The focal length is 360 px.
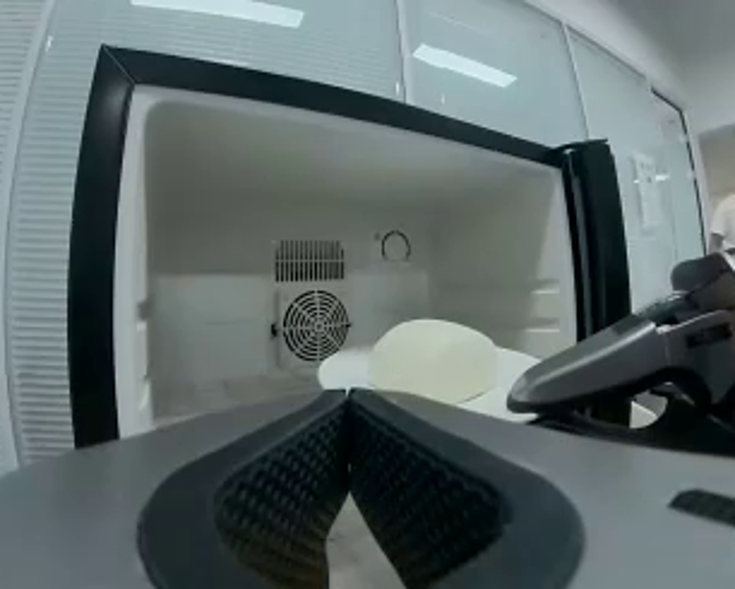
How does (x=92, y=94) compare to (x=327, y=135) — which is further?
(x=327, y=135)

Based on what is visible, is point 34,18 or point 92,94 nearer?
point 92,94

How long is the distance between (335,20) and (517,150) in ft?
3.170

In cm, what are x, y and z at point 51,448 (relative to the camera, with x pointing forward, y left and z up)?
(65.8, 70.2, -38.8)

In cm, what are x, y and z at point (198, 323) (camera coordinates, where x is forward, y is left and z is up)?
(34.8, 16.9, -3.3)

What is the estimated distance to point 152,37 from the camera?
68.2cm

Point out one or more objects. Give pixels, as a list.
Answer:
- plate [421, 359]

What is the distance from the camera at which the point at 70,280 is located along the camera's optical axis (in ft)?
0.435

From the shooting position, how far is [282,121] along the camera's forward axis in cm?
18.5

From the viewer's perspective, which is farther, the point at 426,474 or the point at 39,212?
the point at 39,212

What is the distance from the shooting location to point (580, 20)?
5.050 feet

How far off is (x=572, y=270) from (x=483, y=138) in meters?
0.164

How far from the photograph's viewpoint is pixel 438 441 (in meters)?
0.086

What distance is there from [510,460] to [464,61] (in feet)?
4.612

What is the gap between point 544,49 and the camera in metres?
1.353

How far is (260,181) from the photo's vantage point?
298 mm

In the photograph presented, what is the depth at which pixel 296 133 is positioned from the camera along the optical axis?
7.95 inches

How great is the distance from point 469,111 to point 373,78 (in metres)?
0.380
